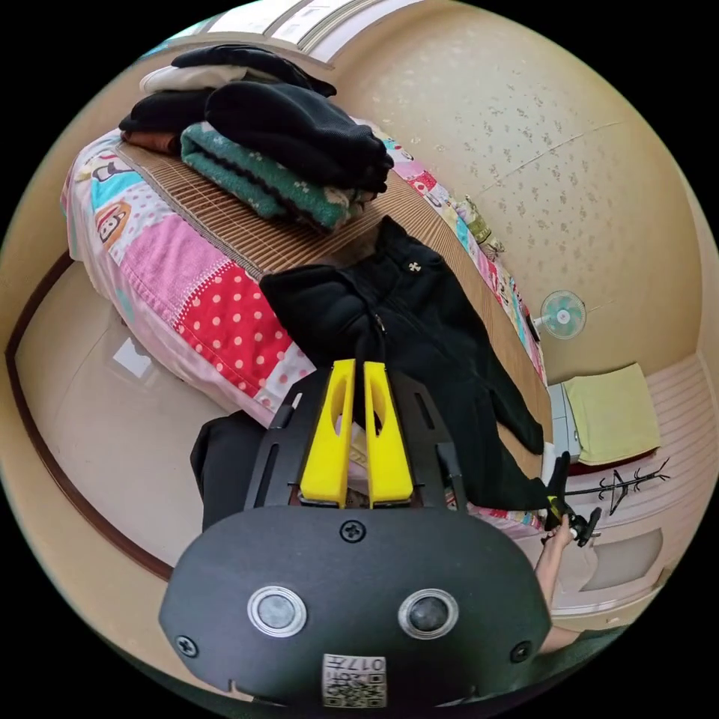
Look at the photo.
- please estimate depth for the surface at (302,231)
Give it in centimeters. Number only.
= 26.7
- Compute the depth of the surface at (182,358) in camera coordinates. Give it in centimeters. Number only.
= 17.7
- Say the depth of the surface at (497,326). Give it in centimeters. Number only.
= 72.7
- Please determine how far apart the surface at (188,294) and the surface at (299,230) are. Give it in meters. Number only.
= 0.185
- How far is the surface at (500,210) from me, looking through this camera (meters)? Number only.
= 1.023
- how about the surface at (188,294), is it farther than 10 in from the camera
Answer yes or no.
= No
